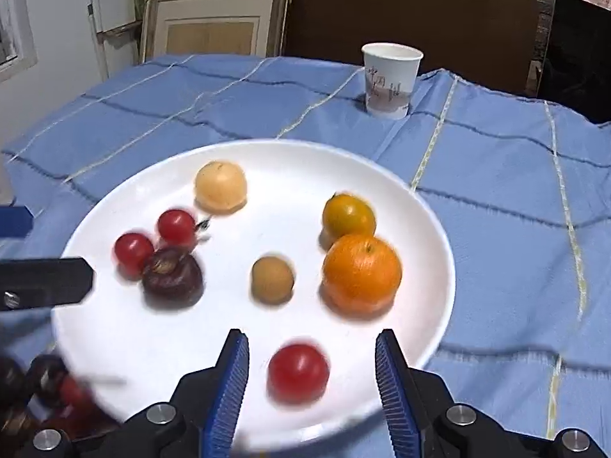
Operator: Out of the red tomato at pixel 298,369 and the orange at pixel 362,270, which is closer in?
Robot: The red tomato sits closer.
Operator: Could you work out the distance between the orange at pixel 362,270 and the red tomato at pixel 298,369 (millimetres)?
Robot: Around 67 mm, point to point.
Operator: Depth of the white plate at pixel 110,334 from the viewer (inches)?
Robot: Looks like 8.4 in.
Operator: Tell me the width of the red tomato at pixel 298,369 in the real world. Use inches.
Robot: About 1.2 in.
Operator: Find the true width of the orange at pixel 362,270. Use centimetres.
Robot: Maybe 4.6 cm.
